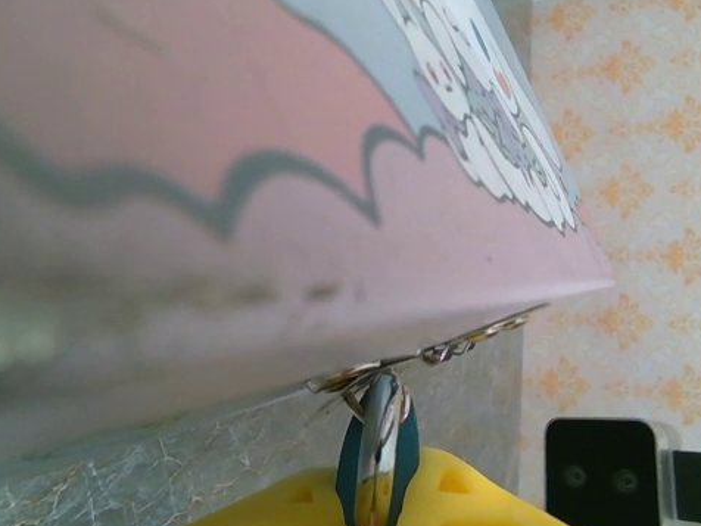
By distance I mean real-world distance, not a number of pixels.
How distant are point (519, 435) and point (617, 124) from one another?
14.11 inches

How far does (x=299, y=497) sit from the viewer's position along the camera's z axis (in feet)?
0.256

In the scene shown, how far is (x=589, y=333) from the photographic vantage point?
24.75 inches

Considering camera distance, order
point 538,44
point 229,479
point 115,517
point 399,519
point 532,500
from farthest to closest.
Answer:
point 538,44
point 532,500
point 229,479
point 115,517
point 399,519

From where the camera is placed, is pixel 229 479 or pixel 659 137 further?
pixel 659 137

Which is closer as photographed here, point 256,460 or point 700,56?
point 256,460

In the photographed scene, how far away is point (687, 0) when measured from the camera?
2.031 ft

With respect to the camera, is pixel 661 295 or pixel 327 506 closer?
pixel 327 506

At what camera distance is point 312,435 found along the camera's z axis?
0.794ft

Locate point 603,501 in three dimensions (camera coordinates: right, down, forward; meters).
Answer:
(0.088, 0.083, 0.196)

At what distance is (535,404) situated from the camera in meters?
0.646

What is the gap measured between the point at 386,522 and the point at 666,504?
0.158 metres

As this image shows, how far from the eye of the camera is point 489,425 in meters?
0.487

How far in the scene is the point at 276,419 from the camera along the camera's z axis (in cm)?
21.9

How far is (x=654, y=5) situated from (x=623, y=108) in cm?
11.7

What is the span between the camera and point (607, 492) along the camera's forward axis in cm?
19.6

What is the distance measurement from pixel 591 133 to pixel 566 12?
0.497 feet

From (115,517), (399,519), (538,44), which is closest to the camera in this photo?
(399,519)

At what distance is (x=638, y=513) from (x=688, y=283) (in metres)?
0.479

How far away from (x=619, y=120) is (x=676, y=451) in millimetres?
534

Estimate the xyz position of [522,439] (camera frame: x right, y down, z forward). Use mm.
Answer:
(195, 201, 648)

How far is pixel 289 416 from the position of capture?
0.743ft

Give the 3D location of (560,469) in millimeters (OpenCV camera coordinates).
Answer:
(77, 76, 208)
